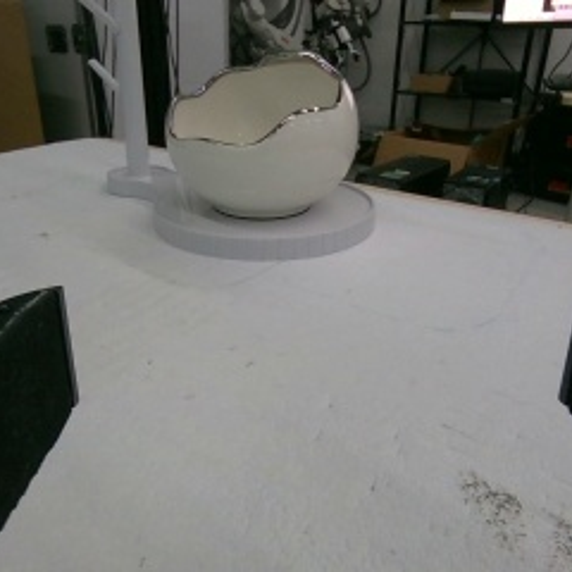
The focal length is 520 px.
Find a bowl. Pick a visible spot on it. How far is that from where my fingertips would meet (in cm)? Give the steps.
Where the fingertips would meet: pixel (302, 315), depth: about 11.2 cm
Bowl: pixel (277, 163), depth: about 31.7 cm
Ahead = object depth - fingertip depth = 31.7 - 11.2 = 20.5 cm
Right of the fingertips: about 0.1 cm
Down from the fingertips: about -8.1 cm
Total distance = sqrt(ahead^2 + right^2 + down^2) = sqrt(20.5^2 + 0.1^2 + (-8.1)^2) = 22.0 cm
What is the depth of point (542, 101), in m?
2.521
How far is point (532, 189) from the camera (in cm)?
259.8
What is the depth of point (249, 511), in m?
0.159
